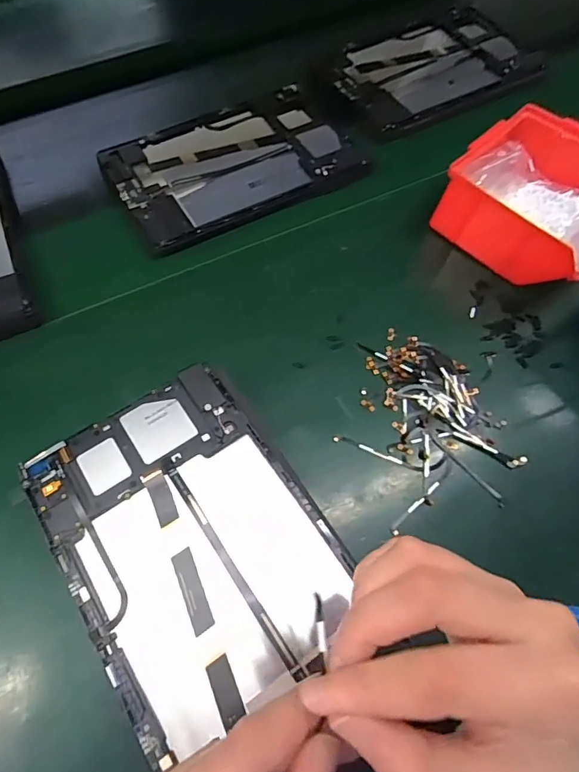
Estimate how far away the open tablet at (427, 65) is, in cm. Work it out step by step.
Endpoints: (365, 128), (538, 55)
Actual size ≈ 21.9 cm
Apparent size = √((538 − 365)² + (128 − 55)²) = 188 px
Focal length ≈ 470 px
Distance = focal length × actual size / apparent size = 470 × 21.9 / 188 = 54.8 cm
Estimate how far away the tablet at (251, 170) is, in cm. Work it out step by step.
Endpoints: (128, 213), (345, 133)
Actual size ≈ 23.8 cm
Apparent size = √((345 − 128)² + (213 − 133)²) = 231 px
Distance = focal length × actual size / apparent size = 470 × 23.8 / 231 = 48.4 cm
